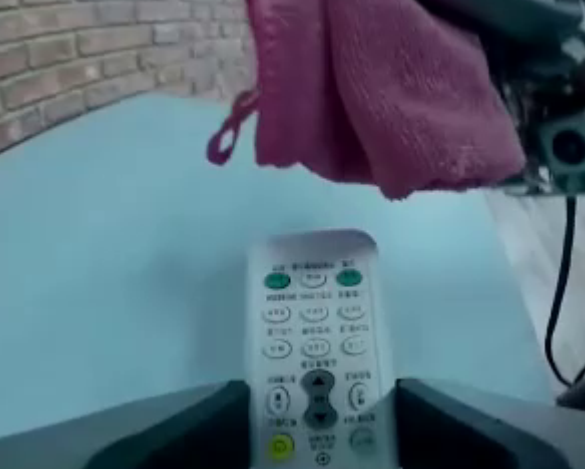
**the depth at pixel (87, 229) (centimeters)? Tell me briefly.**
Pixel (87, 229) sits about 29.4 centimetres away.

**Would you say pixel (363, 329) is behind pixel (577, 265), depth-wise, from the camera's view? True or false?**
false

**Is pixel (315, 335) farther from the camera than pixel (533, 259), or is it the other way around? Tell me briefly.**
Pixel (533, 259).

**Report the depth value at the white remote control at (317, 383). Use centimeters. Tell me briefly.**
It's roughly 8.7 centimetres from the lens.

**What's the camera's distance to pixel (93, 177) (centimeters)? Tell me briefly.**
The camera is 37.5 centimetres from pixel (93, 177).

